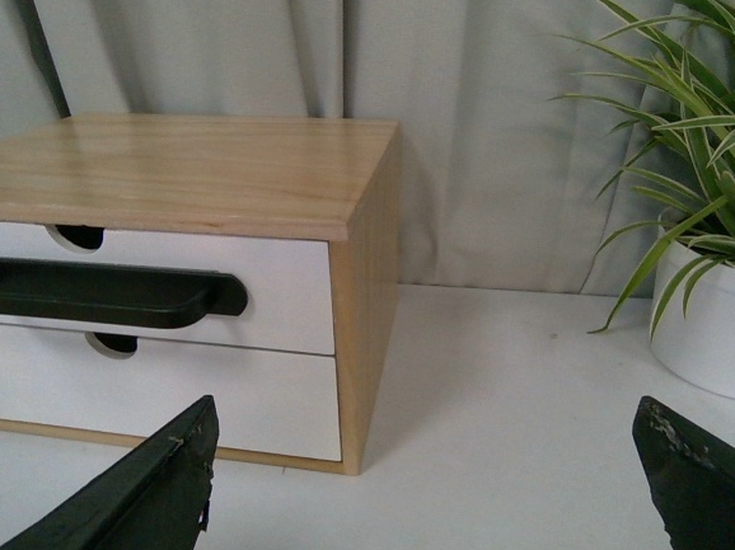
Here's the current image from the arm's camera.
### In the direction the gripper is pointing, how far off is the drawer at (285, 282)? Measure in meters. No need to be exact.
approximately 0.19 m

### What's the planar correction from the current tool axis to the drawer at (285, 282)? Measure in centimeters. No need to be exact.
left: 6 cm and down: 7 cm

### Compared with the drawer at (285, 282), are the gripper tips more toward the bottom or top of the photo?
bottom

